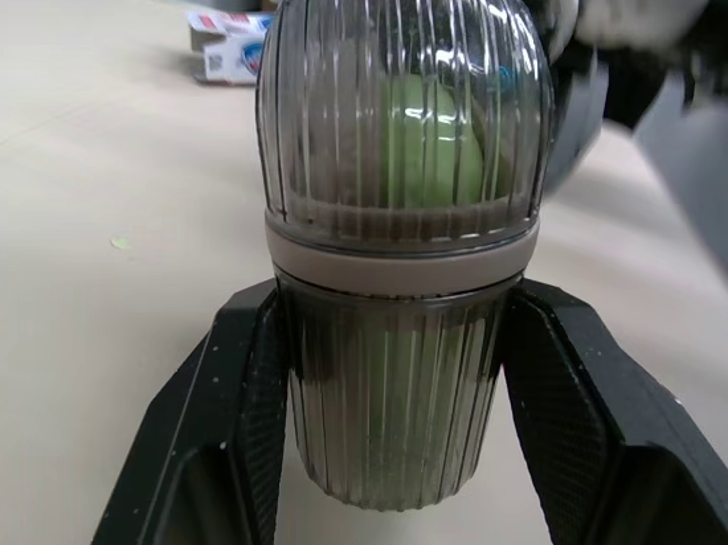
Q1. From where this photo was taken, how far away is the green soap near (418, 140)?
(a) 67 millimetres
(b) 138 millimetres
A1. (a) 67 millimetres

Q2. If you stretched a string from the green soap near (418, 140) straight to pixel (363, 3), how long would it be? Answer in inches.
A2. 0.8 inches

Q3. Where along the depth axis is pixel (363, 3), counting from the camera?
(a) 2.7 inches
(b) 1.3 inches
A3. (a) 2.7 inches

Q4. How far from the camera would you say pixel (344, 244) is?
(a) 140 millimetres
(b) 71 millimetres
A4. (b) 71 millimetres

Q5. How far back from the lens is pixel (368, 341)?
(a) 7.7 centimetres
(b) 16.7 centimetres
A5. (a) 7.7 centimetres

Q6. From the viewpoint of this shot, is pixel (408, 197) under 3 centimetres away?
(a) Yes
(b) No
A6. (b) No

